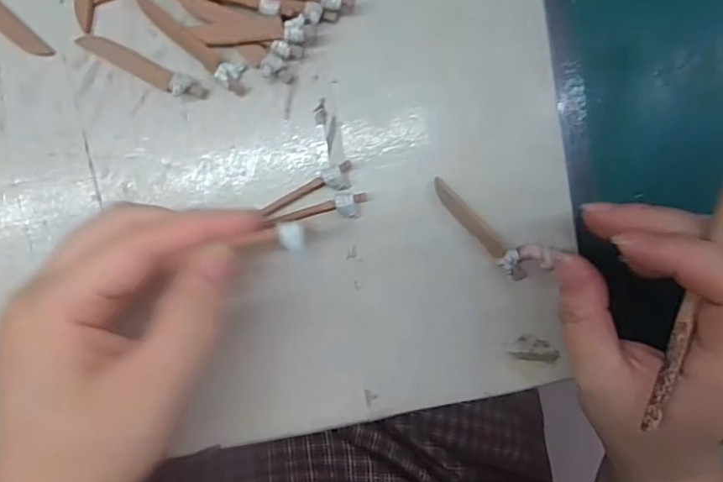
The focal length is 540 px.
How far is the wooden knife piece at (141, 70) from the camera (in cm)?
23.5
